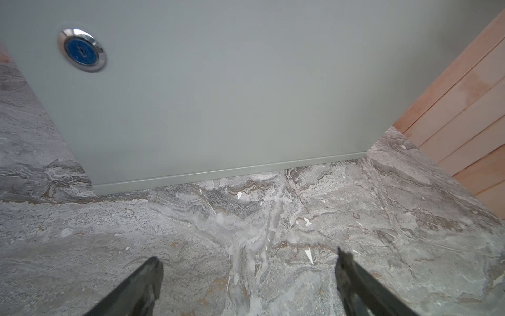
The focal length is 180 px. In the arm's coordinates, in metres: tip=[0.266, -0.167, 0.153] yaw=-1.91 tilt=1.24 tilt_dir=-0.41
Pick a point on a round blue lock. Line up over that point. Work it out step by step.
Round blue lock: at (81, 50)
Going straight down, the gripper lands at: (217, 307)
Offset right in the image: about -0.130 m
Offset up in the image: about 0.116 m
Image right, in the arm's axes = (cos(yaw), sin(yaw)) = (cos(-1.91), sin(-1.91)) = (-0.333, -0.943)
Image up, in the arm's axes = (-sin(yaw), cos(yaw)) = (0.943, -0.333)
Move = offset right * image right + offset up * image up = -0.130 * (-0.333, -0.943) + 0.116 * (0.943, -0.333) = (0.153, 0.084) m
Goal = tip + move = (0.266, -0.167) + (0.153, 0.084) = (0.419, -0.083) m
Length of the move = sqrt(0.153^2 + 0.084^2) = 0.175 m
Lined up before the move (within 0.02 m)? 0.175 >= 0.02, so no
